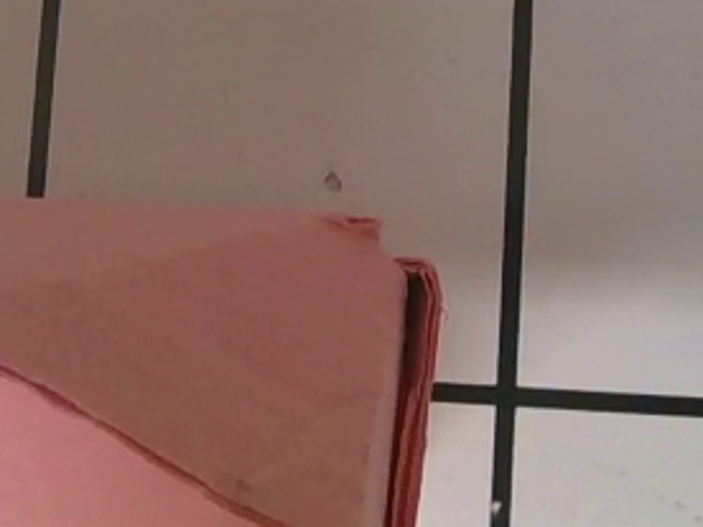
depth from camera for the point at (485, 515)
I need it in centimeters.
around 20.1 centimeters
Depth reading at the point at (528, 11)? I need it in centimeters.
around 20.8 centimeters
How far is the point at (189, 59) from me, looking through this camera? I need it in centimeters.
around 21.1 centimeters
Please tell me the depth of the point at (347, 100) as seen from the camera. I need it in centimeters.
around 20.9 centimeters
